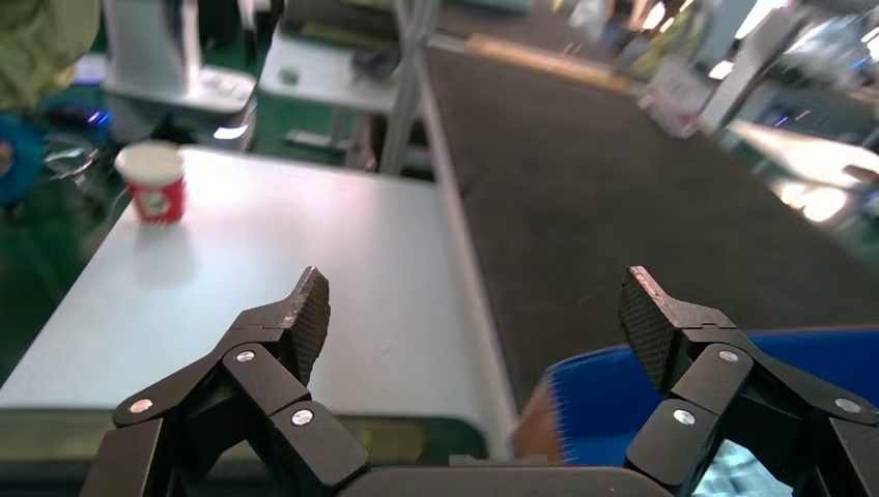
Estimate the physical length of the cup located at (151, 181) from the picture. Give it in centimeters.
11.8
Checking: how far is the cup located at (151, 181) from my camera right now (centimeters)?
62.4
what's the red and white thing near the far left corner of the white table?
a paper cup
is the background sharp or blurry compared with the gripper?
blurry, gripper is sharper
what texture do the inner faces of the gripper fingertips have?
fine crosshatched grip texture
